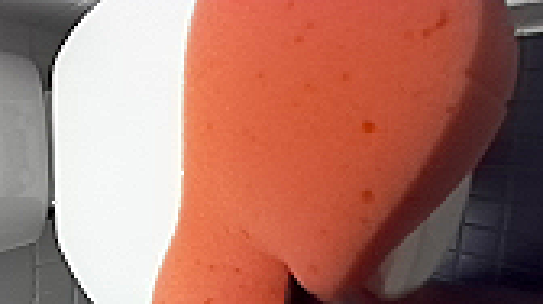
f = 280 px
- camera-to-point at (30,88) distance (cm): 47.7
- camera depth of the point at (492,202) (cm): 50.7
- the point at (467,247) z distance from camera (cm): 52.0
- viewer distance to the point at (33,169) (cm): 47.2
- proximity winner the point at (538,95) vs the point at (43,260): point at (538,95)
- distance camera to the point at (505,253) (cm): 48.8
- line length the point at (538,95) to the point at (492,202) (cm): 19.5
